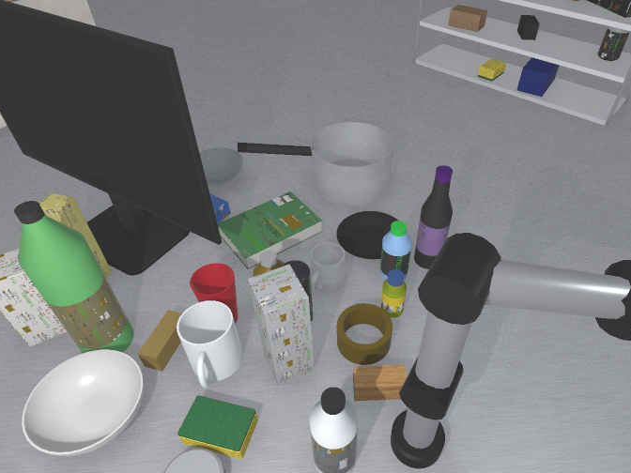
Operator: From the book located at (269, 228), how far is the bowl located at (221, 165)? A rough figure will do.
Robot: Going straight from the book located at (269, 228) to the bowl located at (221, 165) covers 12 inches.
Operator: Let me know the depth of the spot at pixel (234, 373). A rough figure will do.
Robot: Looking through the camera, the spot at pixel (234, 373) is about 32 inches away.
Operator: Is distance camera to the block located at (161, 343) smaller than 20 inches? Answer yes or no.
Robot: no
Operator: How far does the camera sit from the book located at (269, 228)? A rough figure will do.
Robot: By my estimate, the book located at (269, 228) is 40 inches from the camera.
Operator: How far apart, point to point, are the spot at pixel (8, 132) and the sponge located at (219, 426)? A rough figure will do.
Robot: Going straight from the spot at pixel (8, 132) to the sponge located at (219, 426) covers 46 inches.
